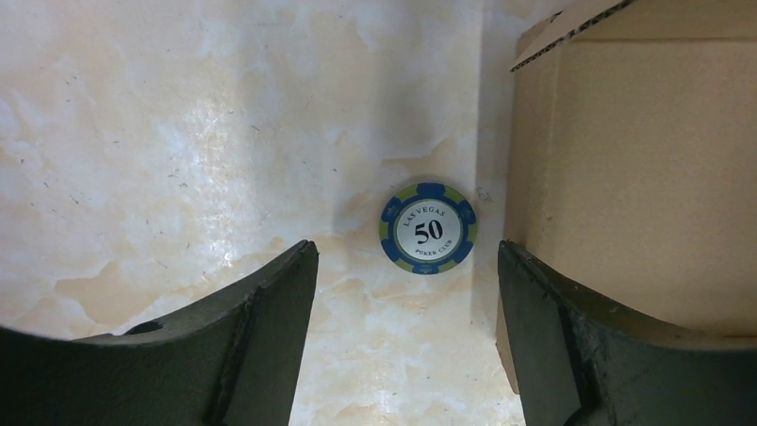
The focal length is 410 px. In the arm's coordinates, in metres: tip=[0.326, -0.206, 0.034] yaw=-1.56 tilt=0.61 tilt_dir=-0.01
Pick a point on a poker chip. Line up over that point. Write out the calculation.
Poker chip: pixel (428, 228)
Spot straight below the gripper: (405, 235)
Gap right in the image ≈ 0.009 m
Gap up in the image ≈ 0.003 m
Image right, in the arm's axes = (cos(yaw), sin(yaw)) = (cos(-1.56), sin(-1.56)) = (0.011, -1.000)
Image up, in the arm's axes = (-sin(yaw), cos(yaw)) = (1.000, 0.011)
Move = gap right × image right + gap up × image up = 0.009 × (0.011, -1.000) + 0.003 × (1.000, 0.011) = (0.003, -0.009) m
Goal = tip + move = (0.326, -0.206) + (0.003, -0.009) = (0.329, -0.215) m
Length of the move = √(0.003² + (-0.009)²) = 0.009 m
Lined up already (within 0.02 m)? 0.009 < 0.02, so yes
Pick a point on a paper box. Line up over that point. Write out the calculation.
Paper box: pixel (661, 180)
Spot straight below the gripper: (405, 235)
Gap right in the image ≈ 0.101 m
Gap up in the image ≈ 0.024 m
Image right, in the arm's axes = (cos(yaw), sin(yaw)) = (cos(-1.56), sin(-1.56)) = (0.011, -1.000)
Image up, in the arm's axes = (-sin(yaw), cos(yaw)) = (1.000, 0.011)
Move = gap right × image right + gap up × image up = 0.101 × (0.011, -1.000) + 0.024 × (1.000, 0.011) = (0.025, -0.101) m
Goal = tip + move = (0.326, -0.206) + (0.025, -0.101) = (0.351, -0.307) m
Length of the move = √(0.025² + (-0.101)²) = 0.104 m
Lined up already (within 0.02 m)? 0.104 ≥ 0.02, so no
